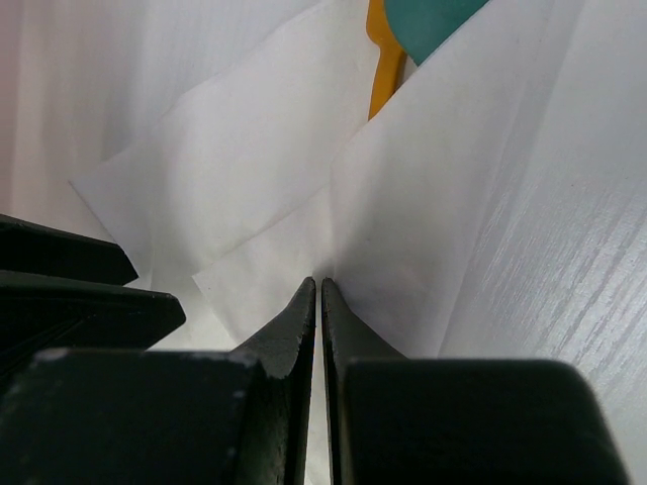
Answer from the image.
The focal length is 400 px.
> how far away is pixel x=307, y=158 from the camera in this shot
~0.146 meters.
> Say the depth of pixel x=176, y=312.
~0.149 meters.
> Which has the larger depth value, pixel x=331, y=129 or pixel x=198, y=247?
Pixel x=198, y=247.
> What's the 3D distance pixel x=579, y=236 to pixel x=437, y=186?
~0.044 meters.
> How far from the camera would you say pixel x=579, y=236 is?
~0.116 meters.
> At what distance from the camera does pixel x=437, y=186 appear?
~0.126 meters.
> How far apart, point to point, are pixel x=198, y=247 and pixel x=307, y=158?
~0.065 meters.
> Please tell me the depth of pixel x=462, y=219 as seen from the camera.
~0.125 meters.
